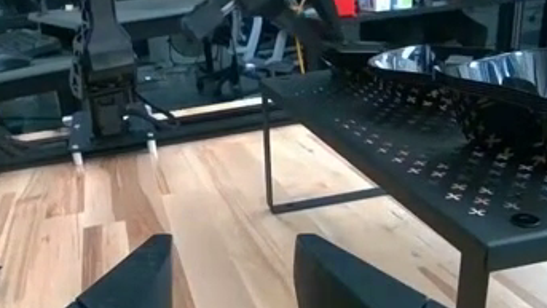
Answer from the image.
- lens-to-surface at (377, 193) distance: 22.2 in
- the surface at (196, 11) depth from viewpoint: 16.0 in
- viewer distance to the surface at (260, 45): 132.9 in
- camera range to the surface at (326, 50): 17.8 in
